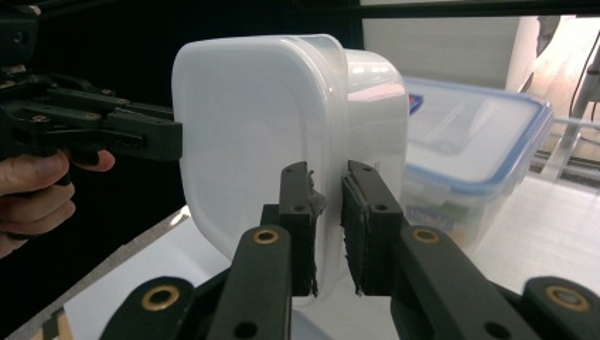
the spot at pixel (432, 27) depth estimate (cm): 149.7
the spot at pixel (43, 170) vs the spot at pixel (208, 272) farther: spot at pixel (208, 272)
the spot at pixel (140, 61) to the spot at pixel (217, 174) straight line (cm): 101.9
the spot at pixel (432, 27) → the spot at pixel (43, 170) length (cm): 169.5
